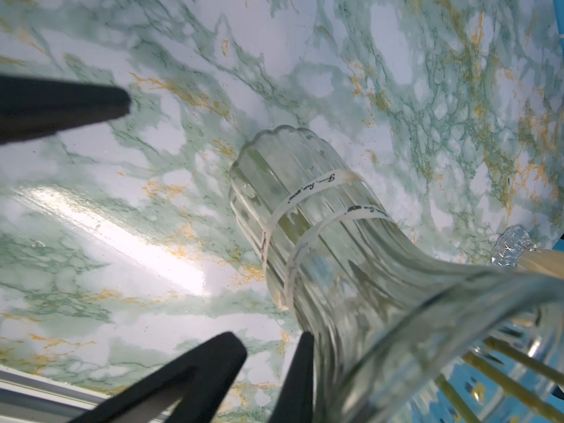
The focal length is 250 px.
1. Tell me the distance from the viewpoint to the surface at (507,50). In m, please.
About 0.304 metres.
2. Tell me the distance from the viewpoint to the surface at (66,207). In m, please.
About 0.234 metres.
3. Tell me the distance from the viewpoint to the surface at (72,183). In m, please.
About 0.230 metres.
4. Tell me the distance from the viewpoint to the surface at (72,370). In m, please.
About 0.276 metres.
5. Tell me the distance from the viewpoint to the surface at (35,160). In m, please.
About 0.219 metres.
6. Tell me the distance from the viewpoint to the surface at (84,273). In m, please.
About 0.253 metres.
